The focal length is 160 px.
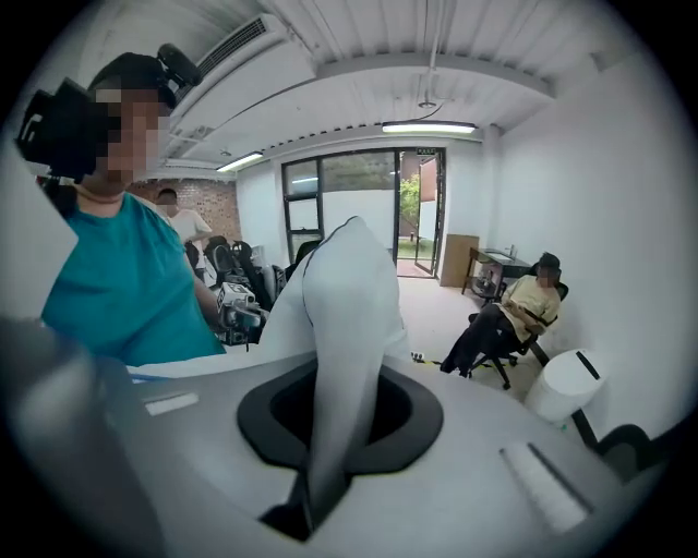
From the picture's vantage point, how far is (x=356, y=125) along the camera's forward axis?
2342 millimetres

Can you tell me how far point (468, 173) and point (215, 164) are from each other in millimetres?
5102

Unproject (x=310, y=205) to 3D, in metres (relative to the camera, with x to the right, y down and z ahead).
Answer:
(-0.847, -1.584, 3.628)

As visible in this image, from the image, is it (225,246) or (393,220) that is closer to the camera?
(225,246)

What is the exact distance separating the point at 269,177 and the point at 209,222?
5.814 feet

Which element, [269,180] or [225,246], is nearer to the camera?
[225,246]

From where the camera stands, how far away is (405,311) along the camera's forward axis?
7.405 feet

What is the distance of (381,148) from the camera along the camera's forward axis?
2808mm

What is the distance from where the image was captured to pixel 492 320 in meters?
0.907

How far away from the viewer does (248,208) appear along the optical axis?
3.746m

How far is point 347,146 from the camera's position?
108.58 inches

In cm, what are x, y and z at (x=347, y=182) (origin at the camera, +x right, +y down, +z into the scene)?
(1.3, -193.1, 323.8)

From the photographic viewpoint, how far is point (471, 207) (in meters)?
2.389

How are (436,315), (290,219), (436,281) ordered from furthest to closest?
1. (290,219)
2. (436,281)
3. (436,315)

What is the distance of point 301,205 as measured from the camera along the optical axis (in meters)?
3.696

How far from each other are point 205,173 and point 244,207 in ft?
4.263

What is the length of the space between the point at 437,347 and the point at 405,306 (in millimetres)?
876

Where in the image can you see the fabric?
[346,311]
